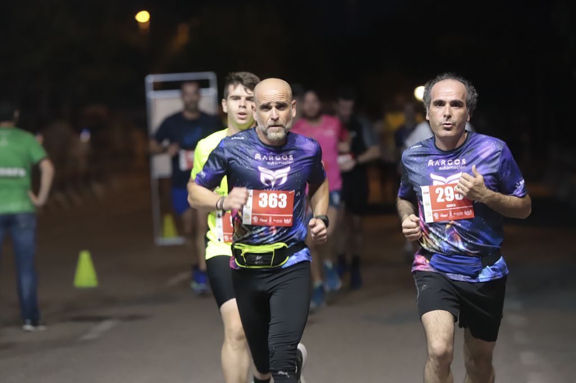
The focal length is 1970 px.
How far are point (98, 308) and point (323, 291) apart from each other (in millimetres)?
2369

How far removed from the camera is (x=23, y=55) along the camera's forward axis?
71642mm

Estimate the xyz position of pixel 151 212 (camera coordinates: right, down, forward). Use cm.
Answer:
(-302, 46, 4369)

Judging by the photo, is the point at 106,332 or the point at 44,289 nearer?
the point at 106,332

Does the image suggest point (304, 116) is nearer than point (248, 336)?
No

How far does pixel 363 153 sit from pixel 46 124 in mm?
37985

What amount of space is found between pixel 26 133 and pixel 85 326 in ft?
6.58

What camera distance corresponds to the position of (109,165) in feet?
225

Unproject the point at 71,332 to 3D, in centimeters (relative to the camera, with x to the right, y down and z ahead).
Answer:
(-196, 127, 1787)

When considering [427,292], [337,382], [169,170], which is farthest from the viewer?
[169,170]

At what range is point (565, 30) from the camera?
124 feet

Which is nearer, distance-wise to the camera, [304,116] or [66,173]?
[304,116]

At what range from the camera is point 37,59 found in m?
72.0

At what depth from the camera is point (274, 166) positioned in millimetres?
10700

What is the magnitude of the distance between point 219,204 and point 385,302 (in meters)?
9.58

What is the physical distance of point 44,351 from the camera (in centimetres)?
1622

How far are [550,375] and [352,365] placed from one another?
64.4 inches

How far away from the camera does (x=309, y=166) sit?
431 inches

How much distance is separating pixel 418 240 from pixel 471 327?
790 millimetres

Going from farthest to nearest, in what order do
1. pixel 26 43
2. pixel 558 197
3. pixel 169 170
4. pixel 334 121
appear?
pixel 26 43
pixel 558 197
pixel 169 170
pixel 334 121

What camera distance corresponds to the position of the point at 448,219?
10320 millimetres

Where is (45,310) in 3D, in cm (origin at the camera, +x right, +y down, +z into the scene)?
(-248, 122, 2024)

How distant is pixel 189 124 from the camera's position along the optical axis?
2192 cm
